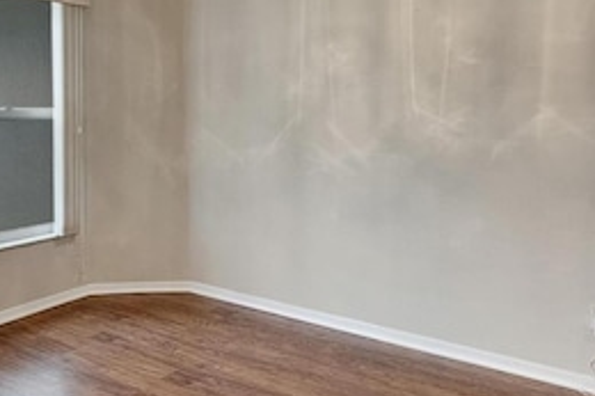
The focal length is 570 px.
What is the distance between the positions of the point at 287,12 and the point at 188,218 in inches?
66.1

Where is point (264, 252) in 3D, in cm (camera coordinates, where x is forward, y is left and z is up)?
(408, 27, -35)

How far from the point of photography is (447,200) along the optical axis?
3457 millimetres

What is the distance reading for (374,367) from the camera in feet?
11.1

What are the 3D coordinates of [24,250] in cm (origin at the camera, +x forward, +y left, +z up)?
(368, 186, -36)

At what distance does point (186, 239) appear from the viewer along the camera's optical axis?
4.35m

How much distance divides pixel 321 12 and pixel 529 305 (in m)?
1.99

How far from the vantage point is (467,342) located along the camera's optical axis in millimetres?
3533

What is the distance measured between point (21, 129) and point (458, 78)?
284 centimetres

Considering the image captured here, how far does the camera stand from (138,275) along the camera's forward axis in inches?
171

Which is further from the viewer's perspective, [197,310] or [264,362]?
[197,310]

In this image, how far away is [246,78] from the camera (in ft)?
12.9

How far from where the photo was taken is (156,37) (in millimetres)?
4026

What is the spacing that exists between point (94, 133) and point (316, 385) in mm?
2305

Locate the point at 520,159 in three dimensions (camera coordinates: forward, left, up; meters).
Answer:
(3.26, -1.10, 0.24)

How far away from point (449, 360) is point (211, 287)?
1.66 metres

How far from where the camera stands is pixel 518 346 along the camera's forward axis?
342cm

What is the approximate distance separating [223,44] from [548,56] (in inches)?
78.0

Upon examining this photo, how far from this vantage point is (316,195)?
3819 mm
